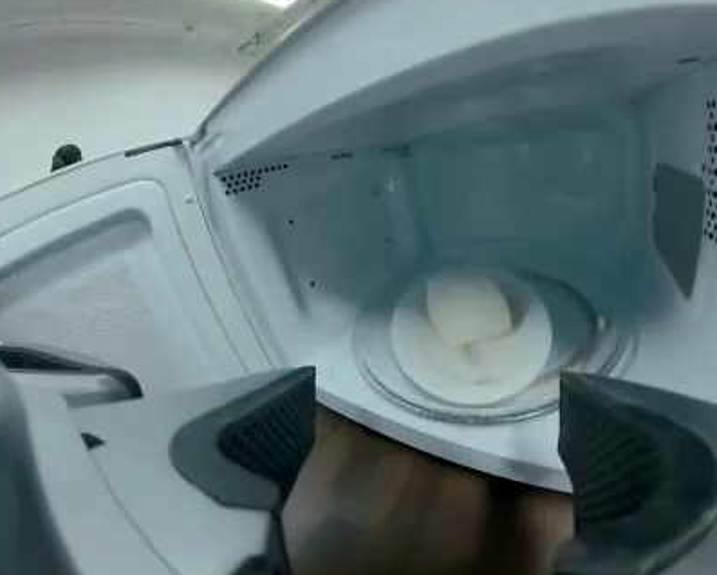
Question: camera to point column 537, row 194 distance pls
Measure in cm. Answer in JSON.
Answer: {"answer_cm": 26}

Question: Guess how far point column 656, row 226 is from the lens. Measure in cm. Answer in JSON.
Answer: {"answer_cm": 13}

Question: Which is closest to the camera between point column 253, row 324 and point column 284, row 395? Answer in JSON.
Answer: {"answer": "point column 284, row 395"}

Question: Is point column 492, row 181 nearer the camera than point column 658, row 216, or is it the reverse? Answer in JSON.
Answer: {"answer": "point column 658, row 216"}

Question: Estimate depth: point column 412, row 216. Measure in cm. Answer in JSON.
Answer: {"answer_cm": 37}

Question: I'd like to know the distance between point column 492, row 181 and point column 656, row 226. Measure in cm. Answer in JSON.
Answer: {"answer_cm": 20}

